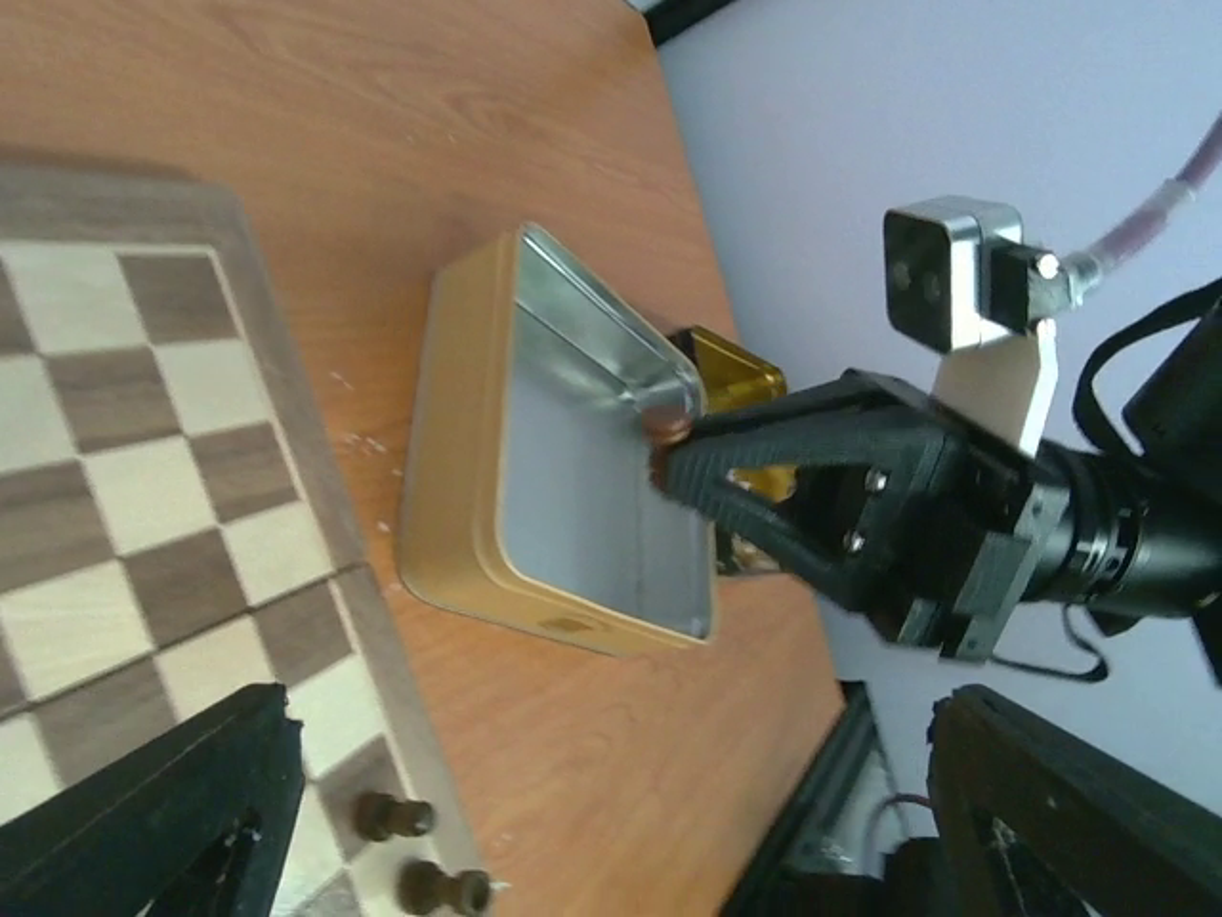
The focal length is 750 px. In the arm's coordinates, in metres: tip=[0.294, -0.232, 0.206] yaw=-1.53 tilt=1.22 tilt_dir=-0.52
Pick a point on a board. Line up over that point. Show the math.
Board: pixel (184, 558)
Going straight down, the gripper lands at: (45, 787)
Offset right in the image ≈ 0.017 m
Offset up in the image ≈ 0.063 m
Image right, in the arm's axes = (cos(yaw), sin(yaw)) = (cos(-1.53), sin(-1.53)) = (0.041, -0.999)
Image up, in the arm's axes = (-sin(yaw), cos(yaw)) = (0.999, 0.041)
Move = offset right × image right + offset up × image up = 0.017 × (0.041, -0.999) + 0.063 × (0.999, 0.041) = (0.064, -0.014) m
Target = tip + move = (0.294, -0.232) + (0.064, -0.014) = (0.358, -0.246) m
Length of the move = √(0.064² + (-0.014)²) = 0.066 m
Lined up before the move (within 0.02 m)? 0.066 ≥ 0.02, so no
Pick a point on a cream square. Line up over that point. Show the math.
Cream square: pixel (146, 486)
Going straight down, the gripper lands at: (45, 787)
Offset right in the image ≈ 0.000 m
Offset up in the image ≈ 0.081 m
Image right, in the arm's axes = (cos(yaw), sin(yaw)) = (cos(-1.53), sin(-1.53)) = (0.041, -0.999)
Image up, in the arm's axes = (-sin(yaw), cos(yaw)) = (0.999, 0.041)
Move = offset right × image right + offset up × image up = 0.000 × (0.041, -0.999) + 0.081 × (0.999, 0.041) = (0.081, 0.003) m
Target = tip + move = (0.294, -0.232) + (0.081, 0.003) = (0.375, -0.229) m
Length of the move = √(0.081² + 0.003²) = 0.081 m
Lined up before the move (within 0.02 m)? 0.081 ≥ 0.02, so no
